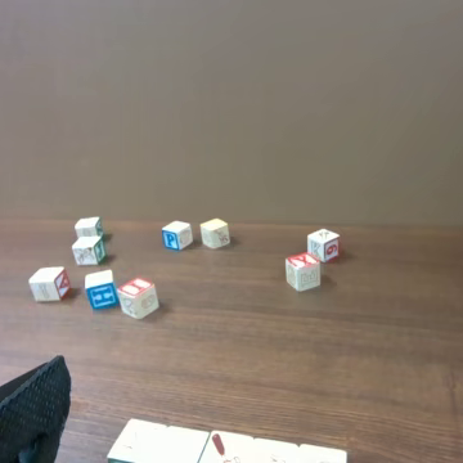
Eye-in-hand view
1. To bring the pale block seen at (322, 239) to the blue-marked cube seen at (99, 282), is the motion to the right or to the left in the image?
left
2. Is the wooden cube seen at (302, 264) thinner than 9 centimetres in width?
Yes
3. Moving the wooden cube seen at (302, 264) toward the blue-marked cube seen at (99, 282): is that a move to the left or to the right in this view?
left
